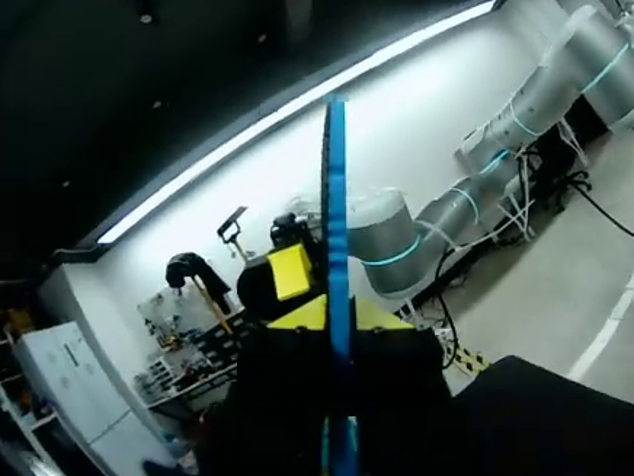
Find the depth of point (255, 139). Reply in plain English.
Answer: Around 3.08 metres.
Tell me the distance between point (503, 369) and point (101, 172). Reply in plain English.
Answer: Roughly 3.89 metres in a straight line.
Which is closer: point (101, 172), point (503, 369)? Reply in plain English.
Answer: Point (503, 369) sits closer.
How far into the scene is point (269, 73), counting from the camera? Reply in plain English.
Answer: Looks like 2.91 metres.
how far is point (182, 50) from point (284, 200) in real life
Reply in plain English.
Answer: That's roughly 1.84 metres.
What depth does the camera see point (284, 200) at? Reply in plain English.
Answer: It's about 3.09 metres away.
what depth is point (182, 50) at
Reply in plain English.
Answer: Looks like 2.31 metres.
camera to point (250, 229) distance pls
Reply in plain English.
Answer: Estimated at 3.08 metres.
